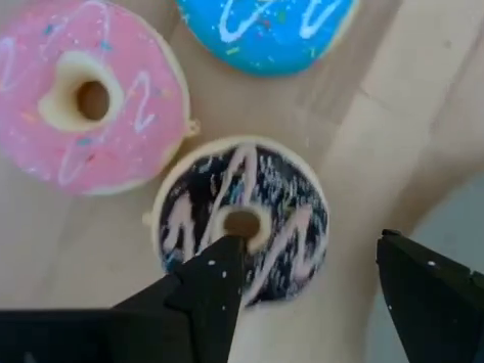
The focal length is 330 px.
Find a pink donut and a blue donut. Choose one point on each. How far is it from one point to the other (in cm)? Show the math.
Pink donut: pixel (76, 42), depth: about 12.9 cm
Blue donut: pixel (269, 36), depth: about 13.4 cm
Offset across the image: about 7.6 cm
Depth offset = 13.4 - 12.9 = 0.5 cm
Distance = sqrt(offset across the image^2 + depth offset^2) = sqrt(7.6^2 + 0.5^2) = 7.6 cm
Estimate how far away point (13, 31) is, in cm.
12.7
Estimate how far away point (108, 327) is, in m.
0.04
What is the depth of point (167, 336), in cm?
5.0
